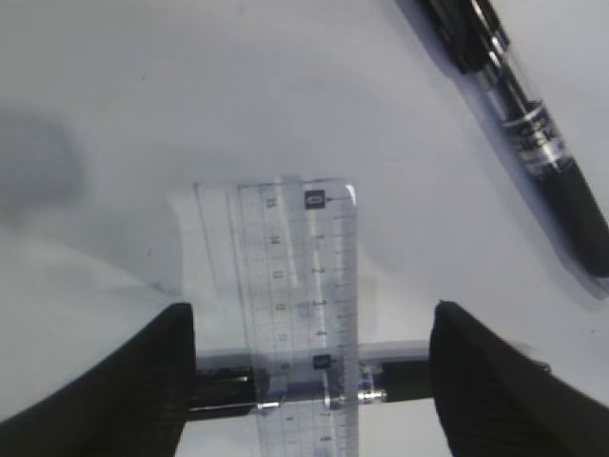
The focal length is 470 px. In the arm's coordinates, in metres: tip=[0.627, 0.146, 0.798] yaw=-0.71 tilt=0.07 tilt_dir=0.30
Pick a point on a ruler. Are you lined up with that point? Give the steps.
Ruler: pixel (300, 287)
Spot straight below the gripper: (310, 294)
Offset right in the image ~ -0.003 m
Offset up in the image ~ 0.002 m
Image right, in the arm's axes = (cos(yaw), sin(yaw)) = (cos(-0.71), sin(-0.71)) = (0.758, -0.652)
Image up, in the arm's axes = (-sin(yaw), cos(yaw)) = (0.652, 0.758)
Move = offset right * image right + offset up * image up = -0.003 * (0.758, -0.652) + 0.002 * (0.652, 0.758) = (-0.001, 0.003) m
Target = tip + move = (0.627, 0.146) + (-0.001, 0.003) = (0.626, 0.149) m
Length of the move = sqrt((-0.001)**2 + 0.003**2) = 0.003 m
Lined up (within 0.02 m)? 0.003 < 0.02, so yes
